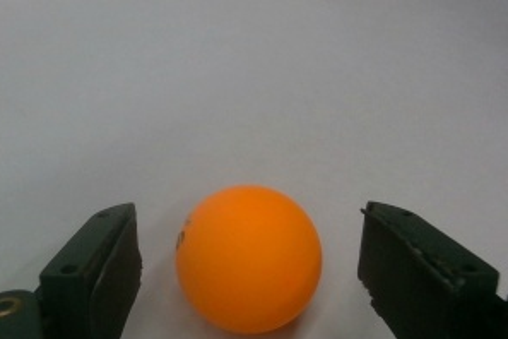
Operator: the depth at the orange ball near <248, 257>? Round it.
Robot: around 9 centimeters
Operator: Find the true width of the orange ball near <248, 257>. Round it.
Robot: around 4 centimeters
